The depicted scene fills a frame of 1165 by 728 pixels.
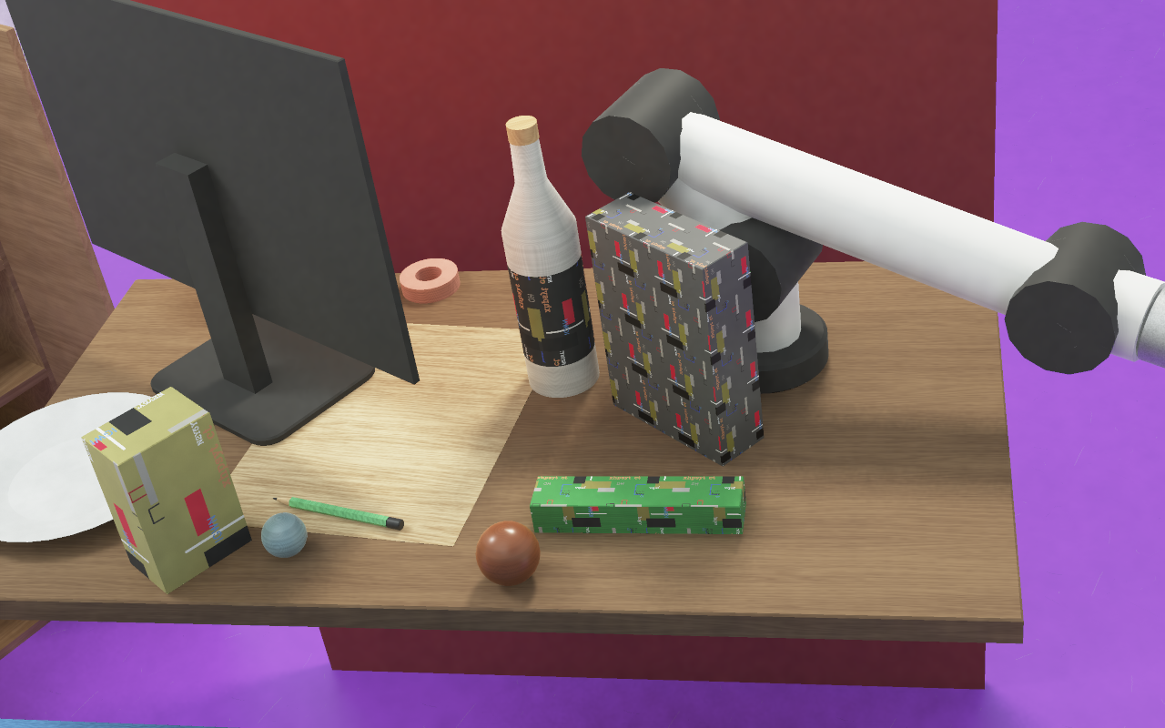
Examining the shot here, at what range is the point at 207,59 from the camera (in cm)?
148.4

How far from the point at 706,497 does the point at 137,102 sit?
708 mm

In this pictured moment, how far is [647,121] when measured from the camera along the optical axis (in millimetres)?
1516

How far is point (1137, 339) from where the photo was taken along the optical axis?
141.4 centimetres

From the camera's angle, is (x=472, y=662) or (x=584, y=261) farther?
(x=472, y=662)

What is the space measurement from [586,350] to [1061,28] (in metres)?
3.098

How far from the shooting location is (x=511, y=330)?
177.7 centimetres

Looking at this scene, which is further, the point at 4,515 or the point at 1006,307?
the point at 4,515

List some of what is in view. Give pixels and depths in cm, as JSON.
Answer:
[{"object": "monitor", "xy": [227, 199], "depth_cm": 159.7}]

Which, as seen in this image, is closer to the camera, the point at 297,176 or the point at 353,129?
the point at 353,129

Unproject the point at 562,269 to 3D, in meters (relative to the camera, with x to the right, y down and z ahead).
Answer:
(-0.019, -0.094, 1.577)

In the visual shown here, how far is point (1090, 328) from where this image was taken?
1.414 meters

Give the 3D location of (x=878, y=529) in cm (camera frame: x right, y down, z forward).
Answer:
(26.7, 14.9, 143.2)

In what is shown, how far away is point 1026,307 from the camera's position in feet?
4.712

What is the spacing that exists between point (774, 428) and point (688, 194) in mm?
246

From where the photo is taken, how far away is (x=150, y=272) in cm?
386.6

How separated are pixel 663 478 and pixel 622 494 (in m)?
0.043

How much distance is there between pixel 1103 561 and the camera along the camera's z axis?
2.634 m
